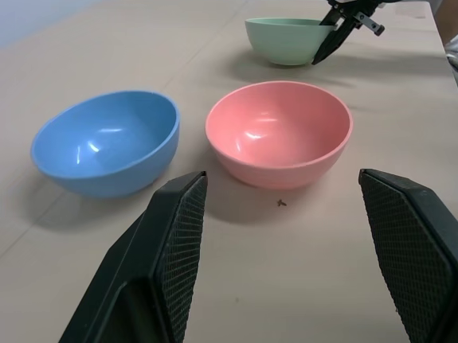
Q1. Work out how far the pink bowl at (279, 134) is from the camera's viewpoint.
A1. 332 millimetres.

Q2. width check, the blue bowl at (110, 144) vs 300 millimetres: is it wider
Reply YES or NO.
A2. NO.

